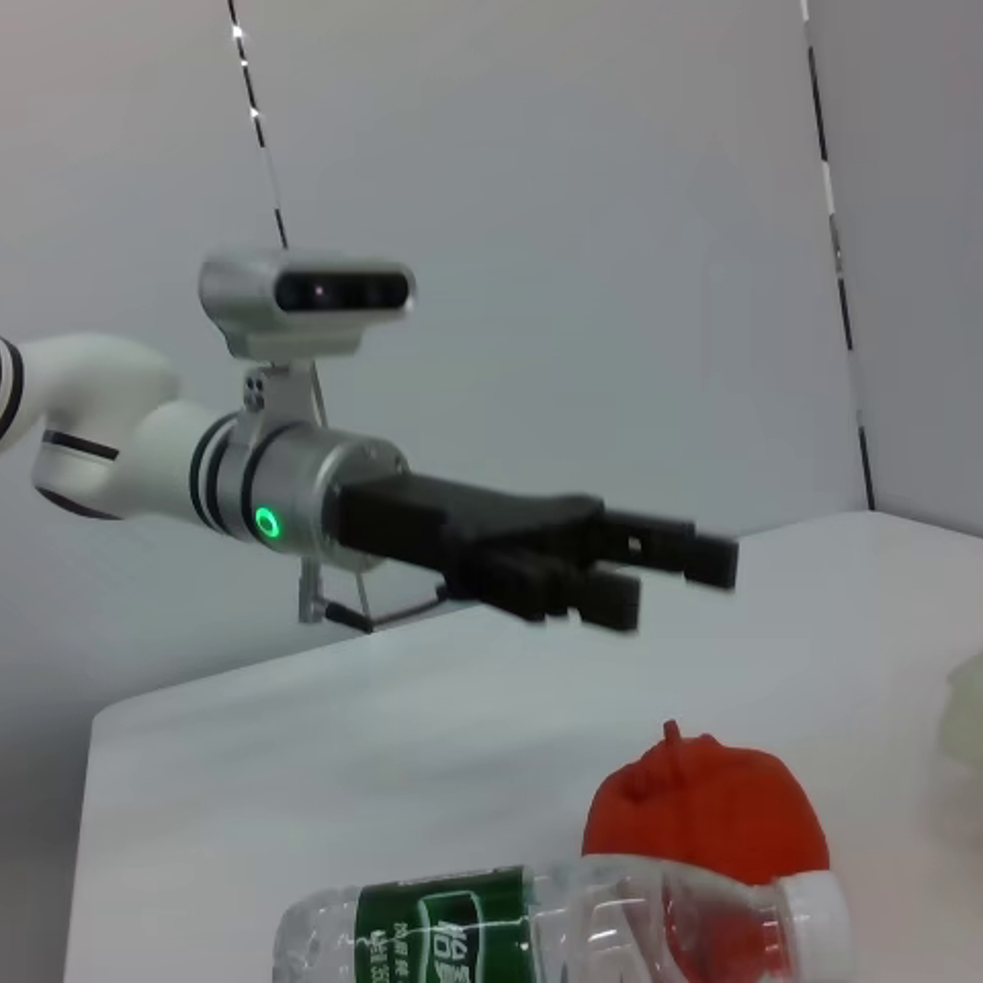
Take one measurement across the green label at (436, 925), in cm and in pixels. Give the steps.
Real size: about 5.3 cm
Endpoints: (355, 925), (527, 925)
Size in the image = 527 - 355 = 172 px
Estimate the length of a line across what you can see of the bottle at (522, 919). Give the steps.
Real size: about 17.6 cm
Endpoints: (283, 919), (846, 919)
Size in the image = 846 - 283 = 563 px
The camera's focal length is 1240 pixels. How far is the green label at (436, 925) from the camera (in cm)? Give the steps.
Distance = focal length * real size / size in the image = 1240 * 5.3 / 172 = 38.2 cm
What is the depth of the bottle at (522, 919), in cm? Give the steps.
Distance = focal length * real size / size in the image = 1240 * 17.6 / 563 = 38.8 cm
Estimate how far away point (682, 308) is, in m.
0.909
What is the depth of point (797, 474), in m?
0.955
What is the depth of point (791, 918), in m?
0.367
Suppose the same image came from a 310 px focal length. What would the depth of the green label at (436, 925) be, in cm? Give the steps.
Distance = focal length * real size / size in the image = 310 * 5.3 / 172 = 9.6 cm
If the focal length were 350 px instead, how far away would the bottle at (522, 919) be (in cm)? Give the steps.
Distance = focal length * real size / size in the image = 350 * 17.6 / 563 = 10.9 cm
